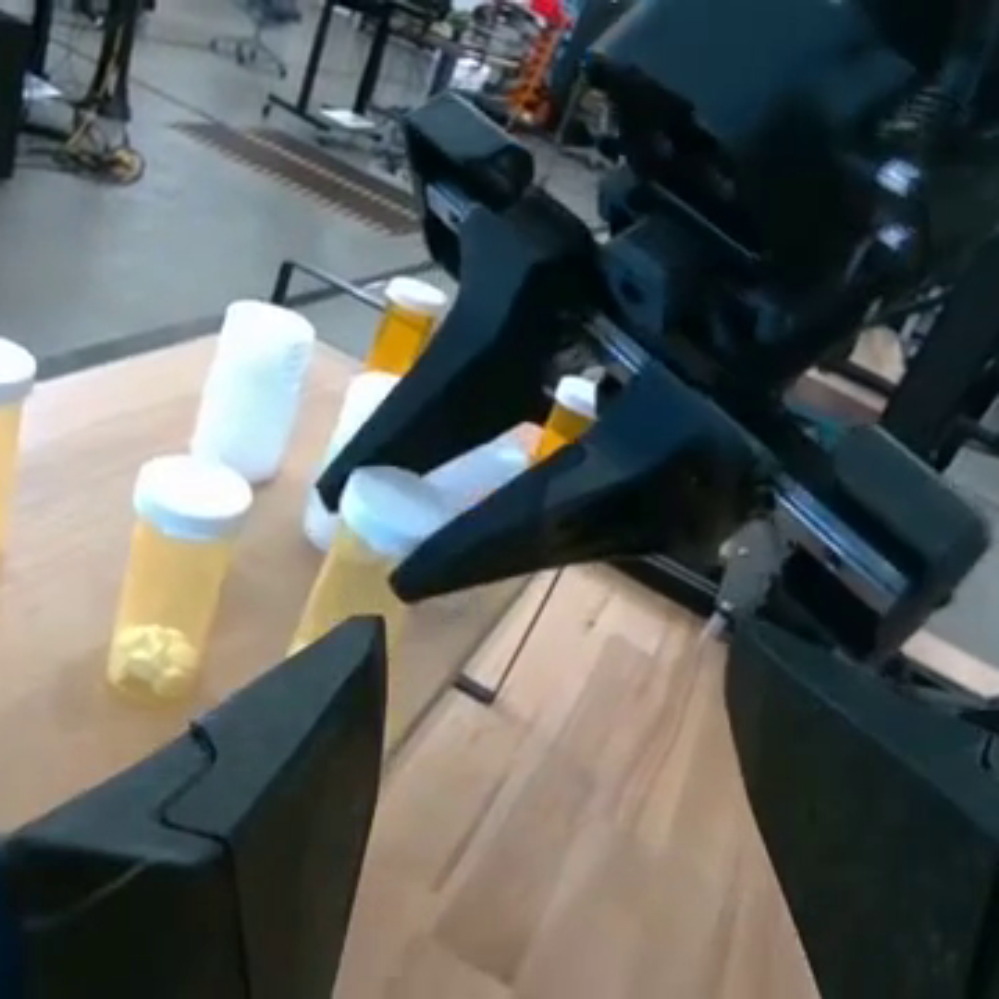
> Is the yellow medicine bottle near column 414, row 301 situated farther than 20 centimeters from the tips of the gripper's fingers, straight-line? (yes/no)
yes
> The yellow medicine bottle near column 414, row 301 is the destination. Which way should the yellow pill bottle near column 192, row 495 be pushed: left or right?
right
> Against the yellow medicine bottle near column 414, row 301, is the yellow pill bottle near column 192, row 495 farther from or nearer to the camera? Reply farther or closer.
closer
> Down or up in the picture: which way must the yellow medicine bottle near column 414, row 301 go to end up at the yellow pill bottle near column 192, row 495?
down
